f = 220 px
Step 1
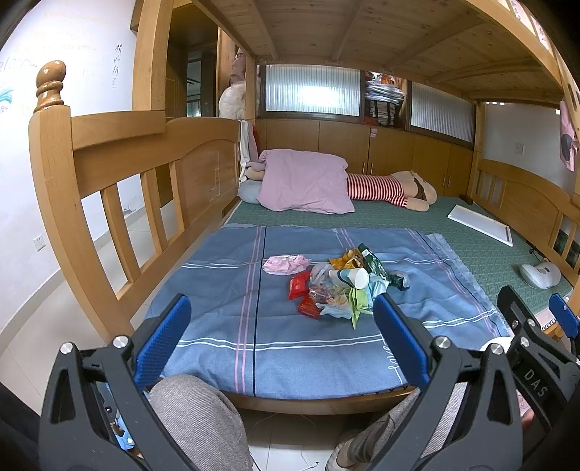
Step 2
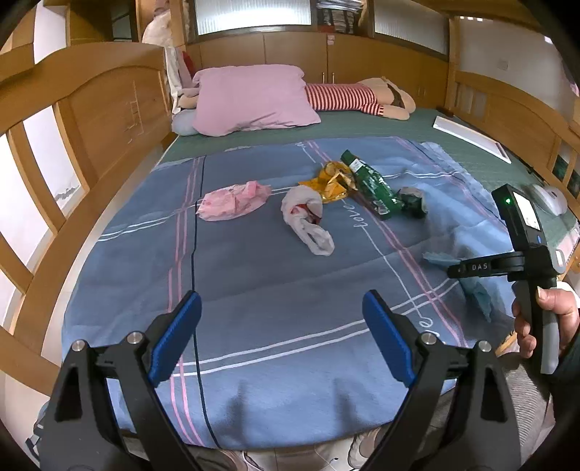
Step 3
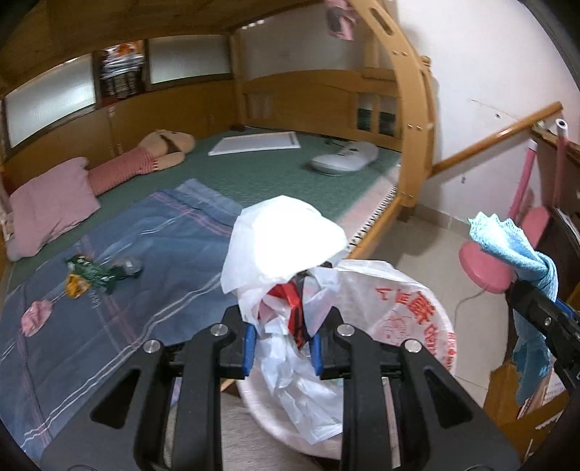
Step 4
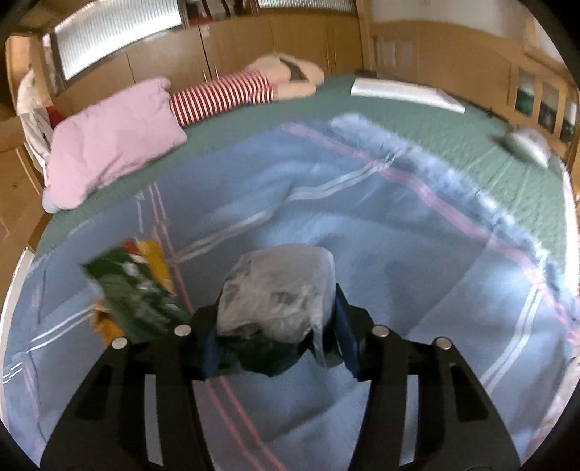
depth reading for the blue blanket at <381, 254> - 202 millimeters
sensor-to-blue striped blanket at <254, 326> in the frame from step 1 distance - 472 millimeters
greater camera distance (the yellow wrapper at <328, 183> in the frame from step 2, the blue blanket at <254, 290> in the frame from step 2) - The yellow wrapper
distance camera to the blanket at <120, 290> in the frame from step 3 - 387 millimeters
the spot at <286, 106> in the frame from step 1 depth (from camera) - 1486 millimeters
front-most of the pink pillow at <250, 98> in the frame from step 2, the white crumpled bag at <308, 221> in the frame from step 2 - The white crumpled bag
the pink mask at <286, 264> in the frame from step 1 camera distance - 628 millimeters
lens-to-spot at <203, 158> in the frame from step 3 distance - 1095 millimeters
